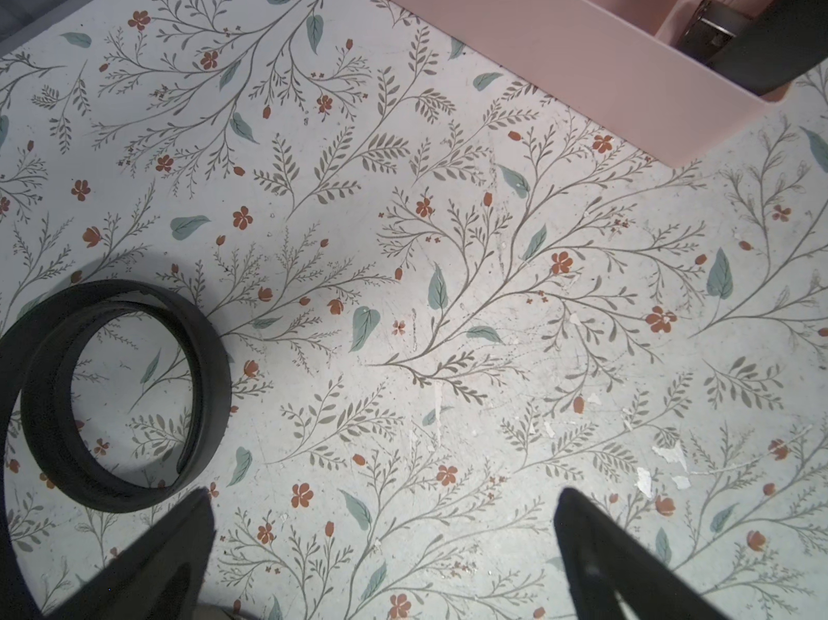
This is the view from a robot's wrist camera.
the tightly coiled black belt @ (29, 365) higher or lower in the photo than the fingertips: higher
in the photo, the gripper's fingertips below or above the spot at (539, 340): below
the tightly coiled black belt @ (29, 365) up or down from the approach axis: down
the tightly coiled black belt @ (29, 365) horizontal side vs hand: left
